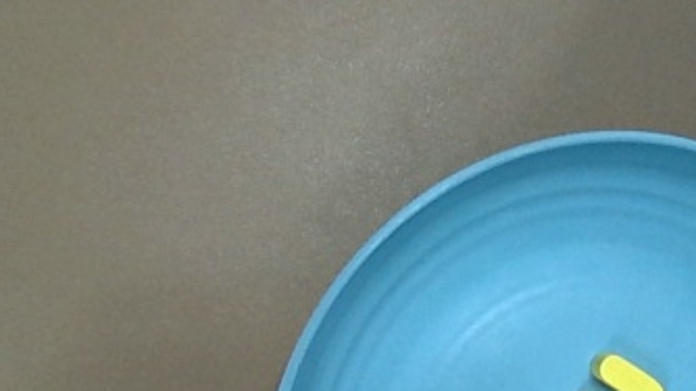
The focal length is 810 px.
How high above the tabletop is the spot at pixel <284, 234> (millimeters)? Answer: 0 mm
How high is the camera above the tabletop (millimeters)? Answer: 238 mm
